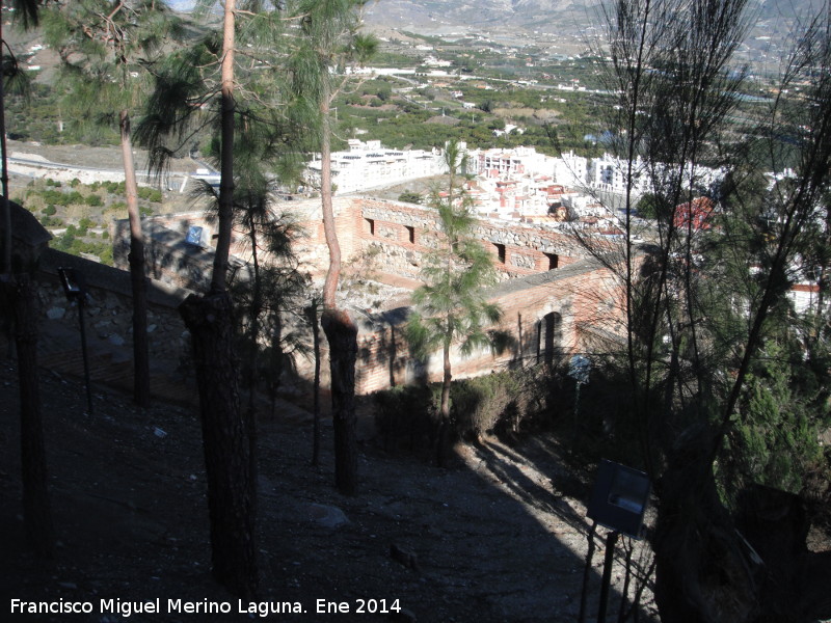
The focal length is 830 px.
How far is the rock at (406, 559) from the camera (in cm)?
700.0
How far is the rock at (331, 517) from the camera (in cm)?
759.8
